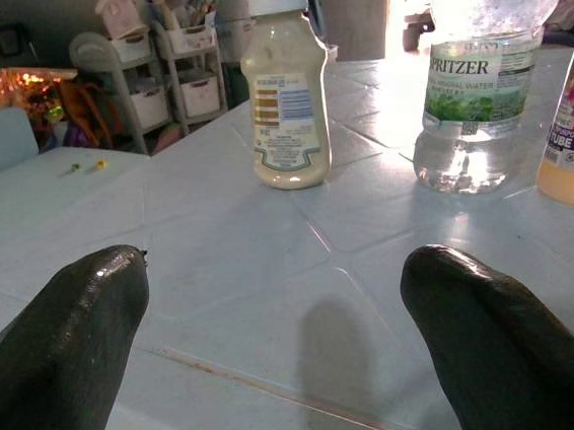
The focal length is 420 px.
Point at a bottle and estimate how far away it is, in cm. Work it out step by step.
Pixel: (284, 60)
Edges: (251, 95), (323, 92)
Size in pixels = sqrt((323 - 251)**2 + (95 - 92)**2) = 72 px
Physical size ~ 5.0 cm
Distance from the camera = focal length * physical size / size in pixels = 420 * 5.0 / 72 = 29.2 cm
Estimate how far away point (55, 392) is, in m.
0.060
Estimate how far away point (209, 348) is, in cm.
19.4
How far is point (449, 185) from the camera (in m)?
0.288
